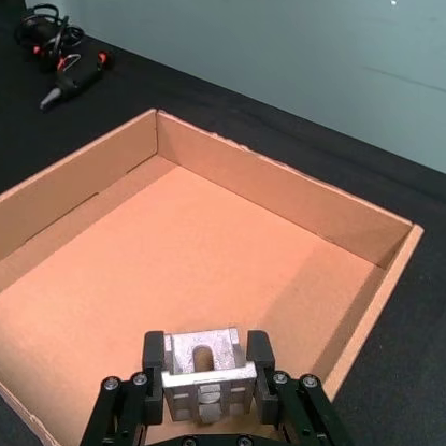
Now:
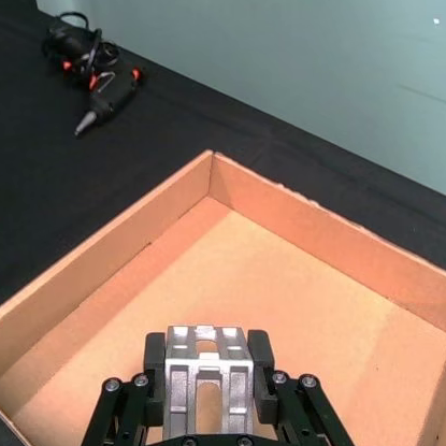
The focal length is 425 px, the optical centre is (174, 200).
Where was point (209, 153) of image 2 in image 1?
[152, 110]
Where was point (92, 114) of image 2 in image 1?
[57, 90]
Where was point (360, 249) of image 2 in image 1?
[287, 188]
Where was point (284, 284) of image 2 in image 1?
[219, 224]
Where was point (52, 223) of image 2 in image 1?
[10, 179]
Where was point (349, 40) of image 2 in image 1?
[316, 28]
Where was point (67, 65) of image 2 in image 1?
[36, 49]
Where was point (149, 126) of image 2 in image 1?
[111, 100]
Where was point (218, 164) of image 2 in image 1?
[162, 122]
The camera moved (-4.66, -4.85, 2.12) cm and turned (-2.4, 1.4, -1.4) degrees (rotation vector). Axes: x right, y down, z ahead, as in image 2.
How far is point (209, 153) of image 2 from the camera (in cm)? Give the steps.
Match in image 1: (152, 110)
Lens distortion: small
Corrected for the turn = (152, 110) rotated by (2.4, -1.4, 1.4) degrees = (144, 90)
Disparity in x = 144 − 209 = -65 px
Pixels from centre = 144 − 174 = -30 px
Depth = (focal length × move right − pixels from centre × move ahead) / disparity = (425 × (-4.66) − (-30) × 2.12) / (-65) = (-1980.5 − (-63.6)) / (-65) = -1916.9 / (-65) = 29.5 cm
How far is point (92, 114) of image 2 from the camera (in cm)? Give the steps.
Match in image 1: (57, 90)
Lens distortion: small
Corrected for the turn = (57, 90) rotated by (2.4, -1.4, 1.4) degrees = (47, 67)
Disparity in y = 67 − 114 = -47 px
Pixels from centre = 67 − 200 = -133 px
Depth = (focal length × move down − pixels from centre × move ahead) / disparity = (425 × (-4.85) − (-133) × 2.12) / (-47) = (-2061.25 − (-281.96)) / (-47) = -1779.29 / (-47) = 37.9 cm
